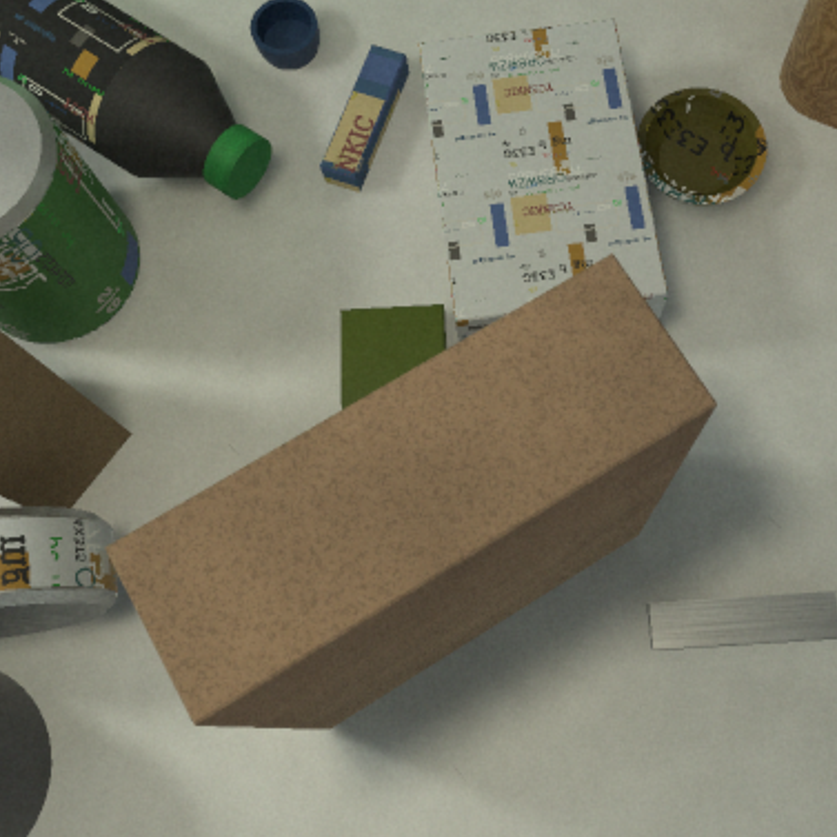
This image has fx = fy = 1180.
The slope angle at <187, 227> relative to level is 0 degrees.
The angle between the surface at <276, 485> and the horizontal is 0 degrees.
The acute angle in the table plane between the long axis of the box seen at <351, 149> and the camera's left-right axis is 70 degrees.
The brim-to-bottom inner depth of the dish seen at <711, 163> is 1.4 centimetres.
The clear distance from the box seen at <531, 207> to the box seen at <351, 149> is 1.3 centimetres.
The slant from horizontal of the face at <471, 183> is 0 degrees.
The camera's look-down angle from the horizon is 75 degrees.
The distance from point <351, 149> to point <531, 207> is 9.7 centimetres.
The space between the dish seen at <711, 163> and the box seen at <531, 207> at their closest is 0.5 centimetres.
